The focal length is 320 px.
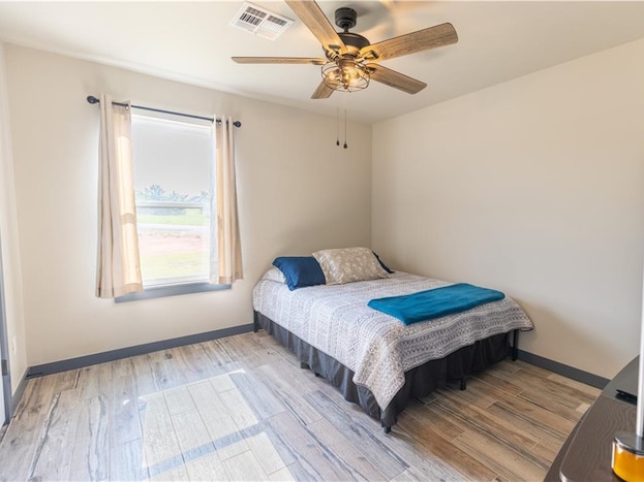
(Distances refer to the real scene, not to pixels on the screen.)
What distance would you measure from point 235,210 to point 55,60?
1797 mm

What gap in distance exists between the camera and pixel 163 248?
122 inches

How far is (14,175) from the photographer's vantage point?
2415mm

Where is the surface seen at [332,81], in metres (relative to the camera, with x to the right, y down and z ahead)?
(0.07, -1.08, 2.18)

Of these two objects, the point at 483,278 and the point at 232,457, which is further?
the point at 483,278

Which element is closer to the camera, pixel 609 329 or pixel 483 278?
pixel 609 329

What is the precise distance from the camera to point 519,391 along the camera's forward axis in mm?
2455

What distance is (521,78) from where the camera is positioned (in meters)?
2.84

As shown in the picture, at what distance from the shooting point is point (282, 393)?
2.41m

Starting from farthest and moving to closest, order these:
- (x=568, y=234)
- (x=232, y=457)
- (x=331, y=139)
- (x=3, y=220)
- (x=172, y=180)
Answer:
1. (x=331, y=139)
2. (x=172, y=180)
3. (x=568, y=234)
4. (x=3, y=220)
5. (x=232, y=457)

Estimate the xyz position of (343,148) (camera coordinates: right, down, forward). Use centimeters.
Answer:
(28, -120, 417)

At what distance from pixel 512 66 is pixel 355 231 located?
96.4 inches

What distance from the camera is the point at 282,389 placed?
2.47m

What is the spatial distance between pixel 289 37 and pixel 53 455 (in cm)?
293

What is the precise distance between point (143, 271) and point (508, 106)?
370 centimetres

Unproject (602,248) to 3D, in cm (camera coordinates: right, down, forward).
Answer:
(212, 6, 245)

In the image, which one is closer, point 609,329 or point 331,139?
point 609,329

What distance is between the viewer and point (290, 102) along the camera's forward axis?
3603 mm

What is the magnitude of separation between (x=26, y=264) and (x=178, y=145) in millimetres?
1555

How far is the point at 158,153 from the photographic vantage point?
9.87 ft

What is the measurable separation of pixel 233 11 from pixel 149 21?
1.91 feet

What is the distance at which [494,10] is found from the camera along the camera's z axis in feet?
6.41

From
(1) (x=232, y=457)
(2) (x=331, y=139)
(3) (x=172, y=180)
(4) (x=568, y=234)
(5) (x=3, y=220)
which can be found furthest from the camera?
(2) (x=331, y=139)
